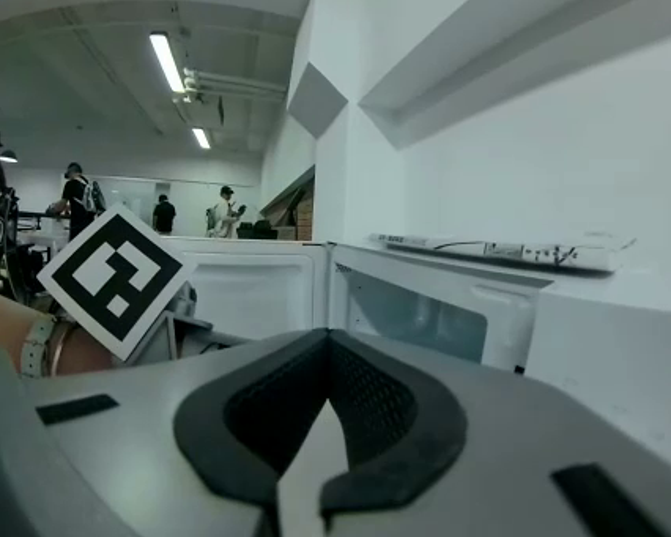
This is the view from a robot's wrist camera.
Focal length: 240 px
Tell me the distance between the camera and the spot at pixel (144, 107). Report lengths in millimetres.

3201

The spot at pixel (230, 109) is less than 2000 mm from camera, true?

no

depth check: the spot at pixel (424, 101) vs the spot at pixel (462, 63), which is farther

spot at pixel (424, 101)

